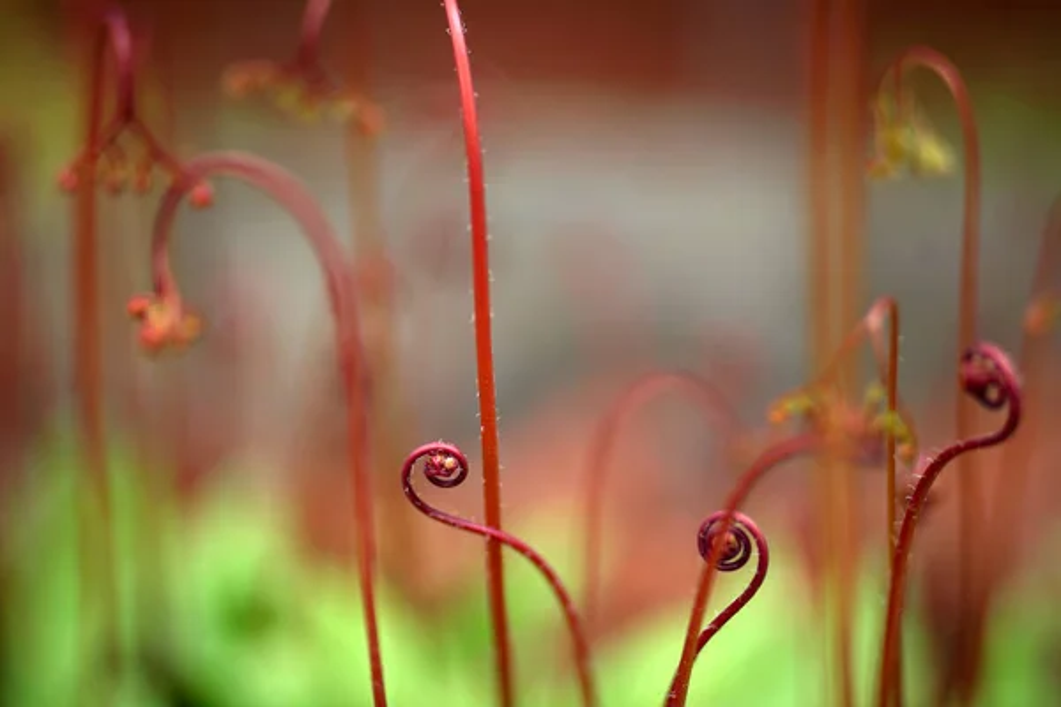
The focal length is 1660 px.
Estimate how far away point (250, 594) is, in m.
0.194
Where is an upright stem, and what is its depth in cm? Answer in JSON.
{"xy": [89, 299], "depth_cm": 15.5}
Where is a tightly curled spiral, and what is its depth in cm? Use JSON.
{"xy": [989, 375], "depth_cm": 12.4}
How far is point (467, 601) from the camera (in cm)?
21.1
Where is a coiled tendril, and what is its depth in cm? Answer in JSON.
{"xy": [732, 561], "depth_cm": 13.0}
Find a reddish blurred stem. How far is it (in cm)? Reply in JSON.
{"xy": [966, 296], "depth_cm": 14.8}
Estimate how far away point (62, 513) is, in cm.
20.6
